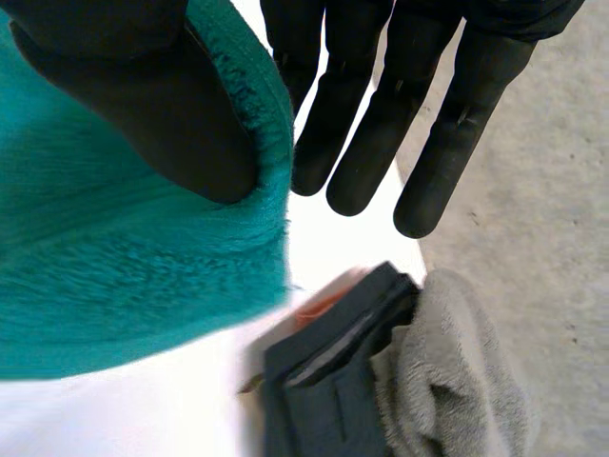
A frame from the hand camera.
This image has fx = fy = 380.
Operator: What is the depth value of pixel (200, 384), in centimetres? Return JSON.
Robot: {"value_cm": 30.9}
Operator: Estimate the distance from the camera to the light grey fleece cloth. Measure in centimetres. Return JSON.
Robot: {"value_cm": 24.9}
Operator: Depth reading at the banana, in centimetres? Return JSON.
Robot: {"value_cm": null}
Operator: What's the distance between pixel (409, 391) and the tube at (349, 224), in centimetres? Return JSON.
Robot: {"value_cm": null}
